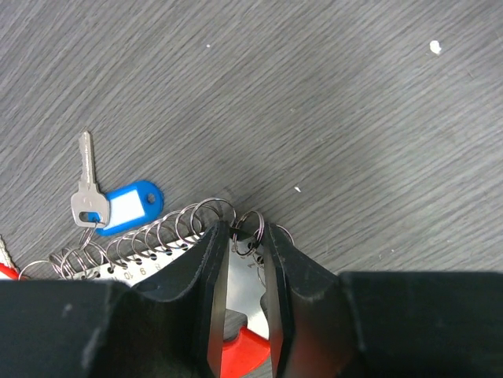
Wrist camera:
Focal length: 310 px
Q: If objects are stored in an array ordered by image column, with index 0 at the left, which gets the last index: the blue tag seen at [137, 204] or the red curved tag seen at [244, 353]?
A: The red curved tag.
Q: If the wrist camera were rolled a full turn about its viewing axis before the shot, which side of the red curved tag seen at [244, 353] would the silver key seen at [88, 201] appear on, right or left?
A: Left.
